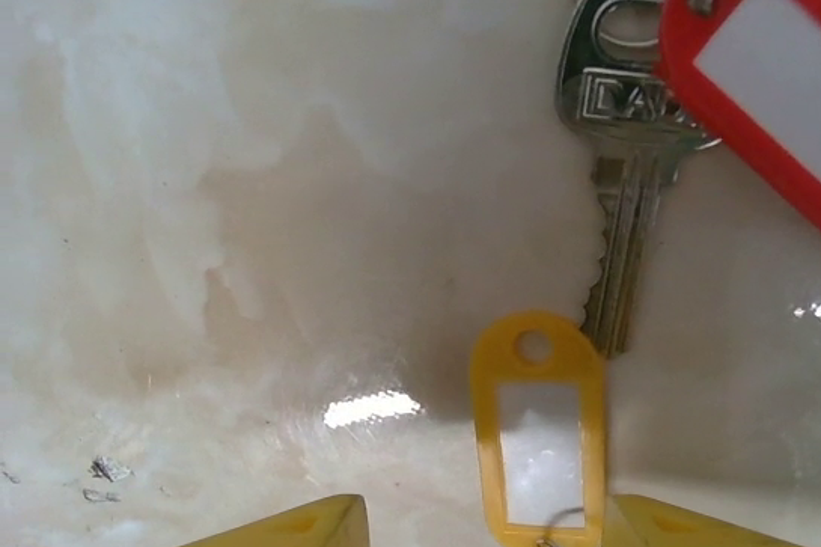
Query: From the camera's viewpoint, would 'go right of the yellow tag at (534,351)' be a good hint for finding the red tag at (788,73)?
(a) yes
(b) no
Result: a
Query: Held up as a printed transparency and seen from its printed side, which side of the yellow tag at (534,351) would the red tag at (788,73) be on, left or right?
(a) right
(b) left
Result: a
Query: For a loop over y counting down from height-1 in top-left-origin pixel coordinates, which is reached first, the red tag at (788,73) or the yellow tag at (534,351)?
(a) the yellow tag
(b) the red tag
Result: a
